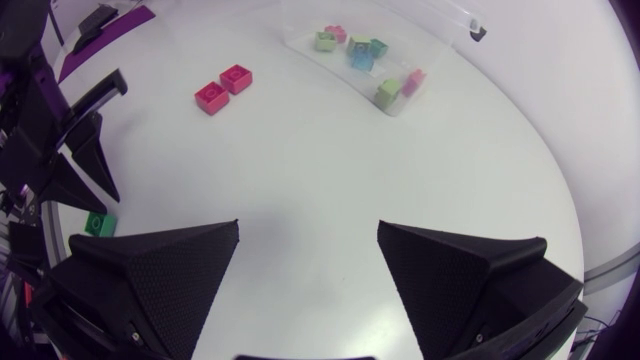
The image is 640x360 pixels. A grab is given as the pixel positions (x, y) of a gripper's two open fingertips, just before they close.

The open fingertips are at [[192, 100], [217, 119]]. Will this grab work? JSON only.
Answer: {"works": true}

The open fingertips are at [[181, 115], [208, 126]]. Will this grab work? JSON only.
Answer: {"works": false, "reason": "misses"}

